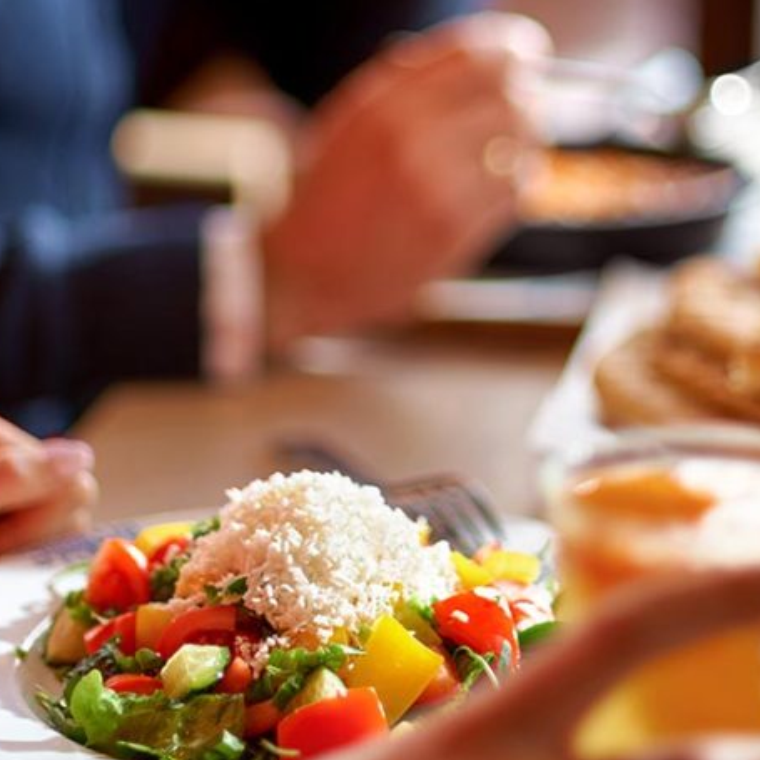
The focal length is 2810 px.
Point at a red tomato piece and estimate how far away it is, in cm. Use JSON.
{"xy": [329, 727], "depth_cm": 89.1}
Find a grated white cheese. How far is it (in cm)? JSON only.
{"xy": [316, 555], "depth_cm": 94.2}
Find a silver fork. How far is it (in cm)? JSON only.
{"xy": [413, 495], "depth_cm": 115.6}
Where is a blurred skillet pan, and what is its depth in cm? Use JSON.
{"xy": [625, 231], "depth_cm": 166.3}
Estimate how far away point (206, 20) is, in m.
2.205
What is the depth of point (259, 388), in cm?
152.1
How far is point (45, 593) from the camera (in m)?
1.056
